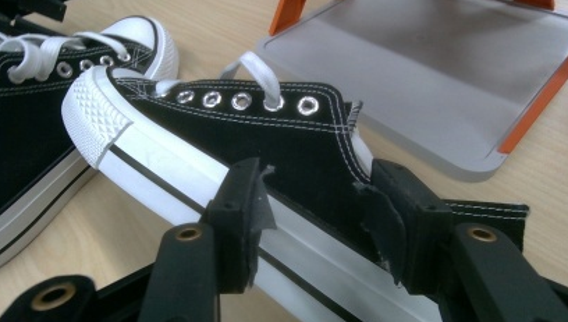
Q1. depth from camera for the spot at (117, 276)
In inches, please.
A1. about 7.3 inches

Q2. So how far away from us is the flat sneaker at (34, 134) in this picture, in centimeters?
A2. about 18.6 centimeters

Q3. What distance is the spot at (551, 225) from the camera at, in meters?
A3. about 0.183 meters

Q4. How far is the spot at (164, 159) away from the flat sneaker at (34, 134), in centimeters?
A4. about 11.5 centimeters

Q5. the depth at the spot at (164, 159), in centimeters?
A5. about 13.2 centimeters

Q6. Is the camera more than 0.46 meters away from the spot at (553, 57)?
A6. no

